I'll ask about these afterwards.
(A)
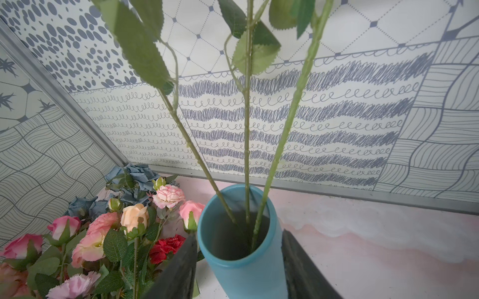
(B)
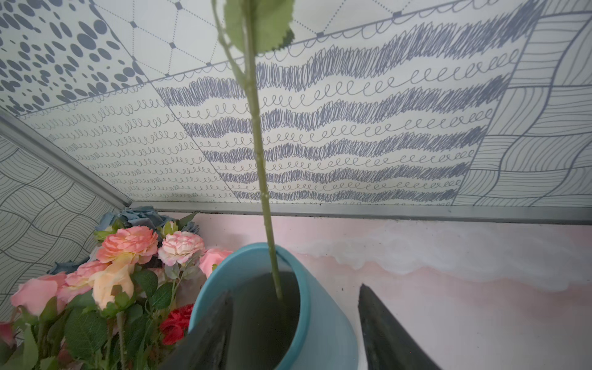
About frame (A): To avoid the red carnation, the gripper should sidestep right.
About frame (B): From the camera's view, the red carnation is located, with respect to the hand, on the left.
